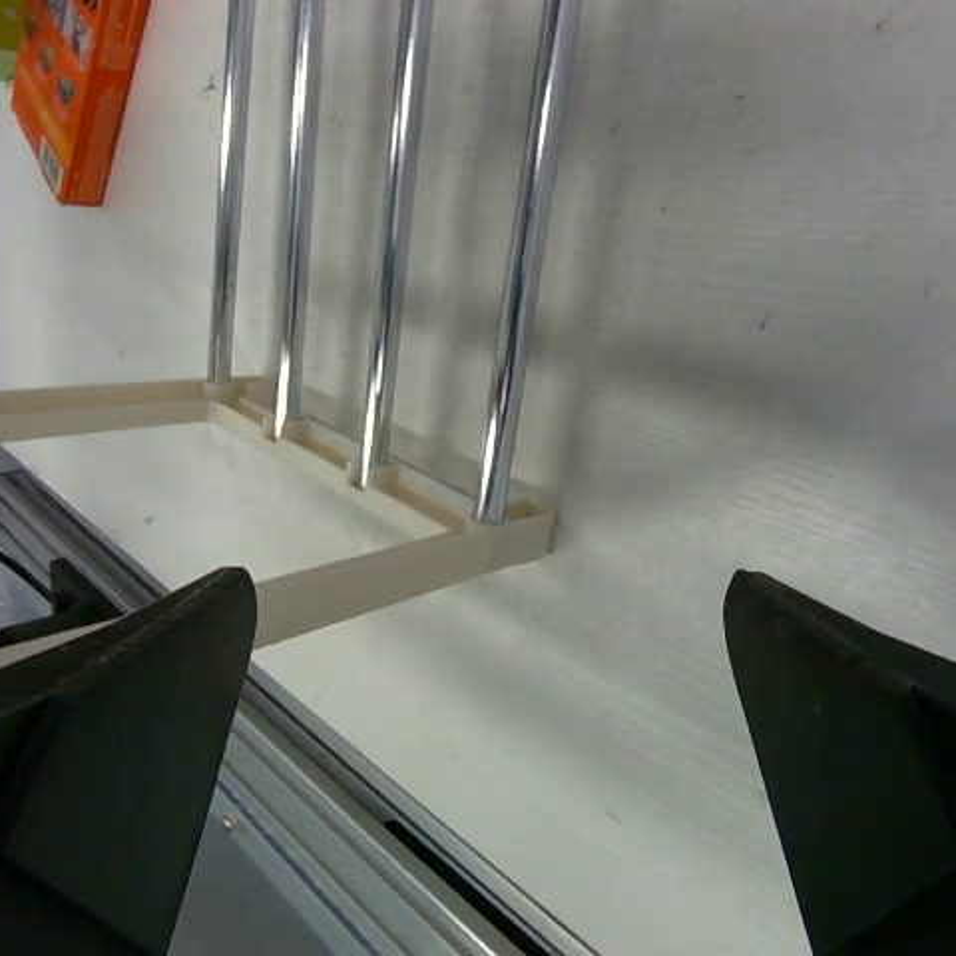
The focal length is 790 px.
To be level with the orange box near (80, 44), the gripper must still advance 13.7 in.
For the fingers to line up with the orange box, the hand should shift 8.2 in left.
